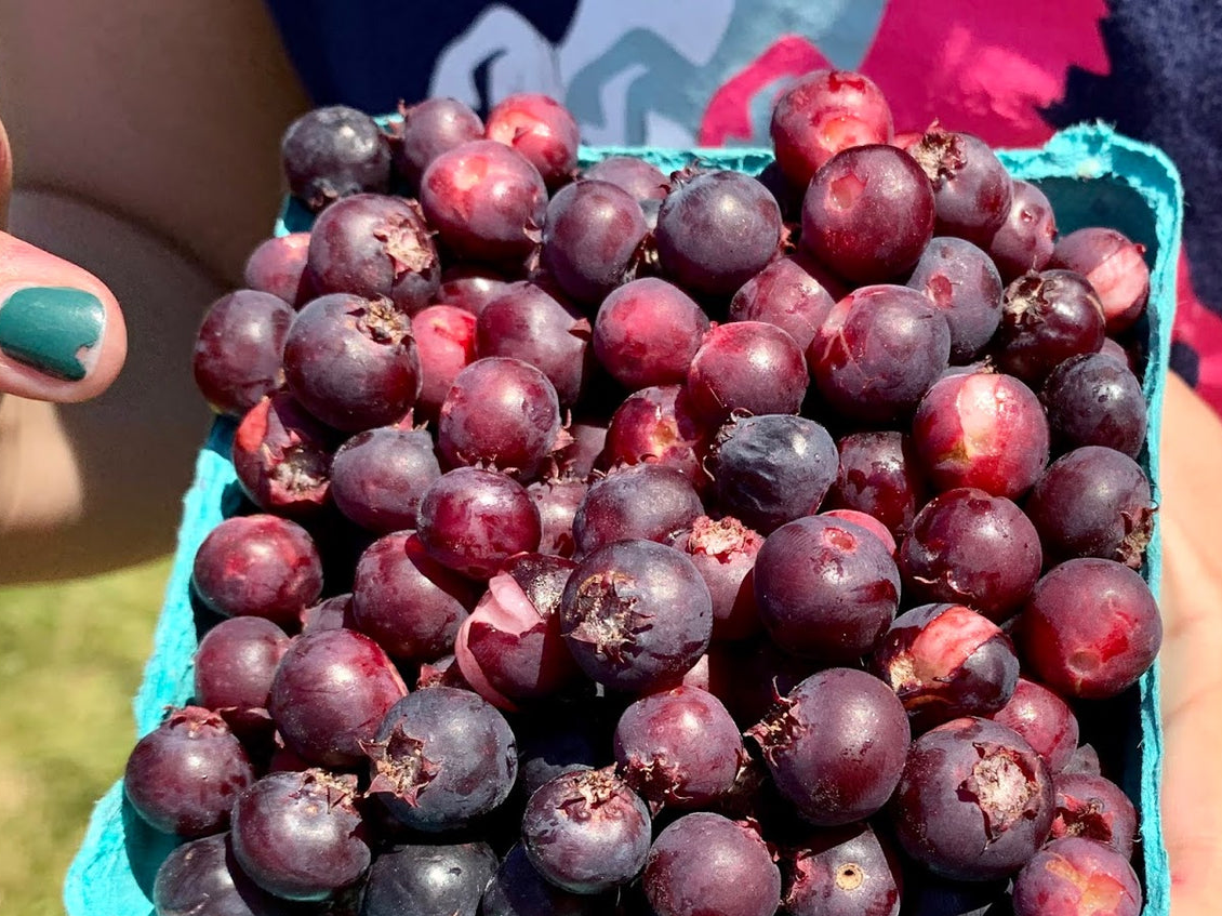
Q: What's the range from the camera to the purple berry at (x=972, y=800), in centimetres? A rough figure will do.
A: Approximately 19 centimetres.
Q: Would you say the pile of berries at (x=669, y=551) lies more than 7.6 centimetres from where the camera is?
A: Yes.
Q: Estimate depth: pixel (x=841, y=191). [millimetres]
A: Approximately 207 millimetres.
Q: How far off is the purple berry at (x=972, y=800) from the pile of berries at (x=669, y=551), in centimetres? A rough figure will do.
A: Approximately 4 centimetres.
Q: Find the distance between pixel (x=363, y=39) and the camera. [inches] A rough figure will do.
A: Approximately 11 inches.
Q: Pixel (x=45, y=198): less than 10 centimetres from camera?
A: No.
